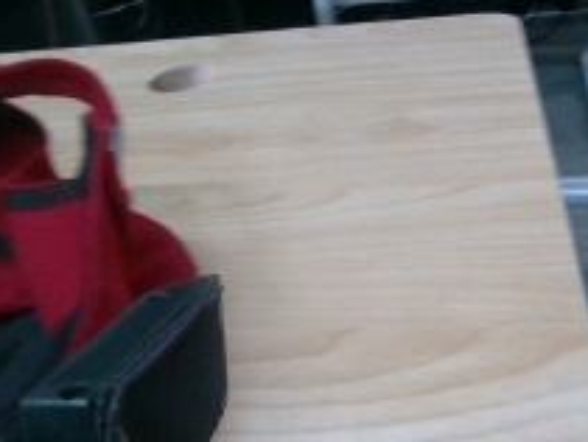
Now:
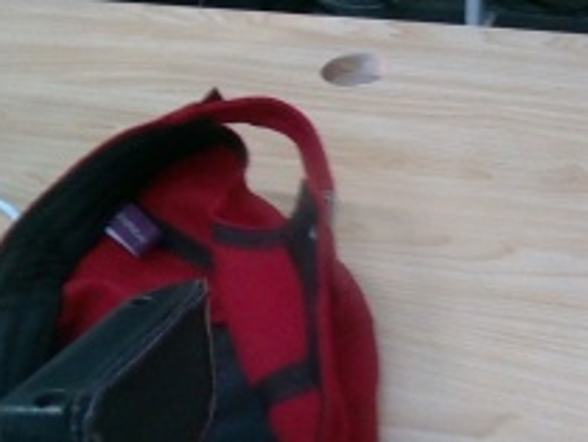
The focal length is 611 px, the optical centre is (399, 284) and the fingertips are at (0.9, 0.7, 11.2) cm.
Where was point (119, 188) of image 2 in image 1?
out of view
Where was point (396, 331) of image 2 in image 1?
[229, 281]
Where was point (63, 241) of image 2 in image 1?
out of view
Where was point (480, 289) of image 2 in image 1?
[313, 230]
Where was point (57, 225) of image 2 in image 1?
out of view
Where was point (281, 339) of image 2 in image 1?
[78, 282]
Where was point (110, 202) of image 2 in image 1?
out of view
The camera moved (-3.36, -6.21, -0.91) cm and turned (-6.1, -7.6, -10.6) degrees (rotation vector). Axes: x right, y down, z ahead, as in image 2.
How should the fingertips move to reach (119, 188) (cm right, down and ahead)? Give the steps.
Same point in image 1: out of view, so can't triangulate
Depth by eye: about 28.0 cm
Right of the camera = (x - centre x) * depth / focal length = (119 - 399) * 28.0 / 611 = -12.8 cm
Down from the camera = (y - centre y) * depth / focal length = (188 - 284) * 28.0 / 611 = -4.4 cm
From the fingertips = (right, down, depth) - fingertips = (-12.8, -4.4, 28.0) - (0.9, 0.7, 11.2) = (-13.7, -5.1, 16.8) cm
Would the fingertips close on that exact spot? no
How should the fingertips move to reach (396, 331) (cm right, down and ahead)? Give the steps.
Same point in image 1: (229, 281)
Lens distortion: small
Corrected for the turn = (229, 281) rotated by (6.1, 7.6, 10.6) degrees = (322, 194)
Disparity in y = 194 - 331 = -137 px
Pixels from centre = 194 - 284 = -90 px
Depth = (focal length * move down - pixels from centre * move ahead) / disparity = (611 * (-6.21) - (-90) * (-0.91)) / (-137) = (-3794.31 - 81.9) / (-137) = -3876.21 / (-137) = 28.3 cm
Right of the camera = (x - centre x) * depth / focal length = (396 - 399) * 28.3 / 611 = -0.1 cm
Down from the camera = (y - centre y) * depth / focal length = (331 - 284) * 28.3 / 611 = 2.2 cm
From the fingertips = (right, down, depth) - fingertips = (-0.1, 2.2, 28.3) - (0.9, 0.7, 11.2) = (-1.0, 1.5, 17.1) cm
Would the fingertips close on that exact spot? no
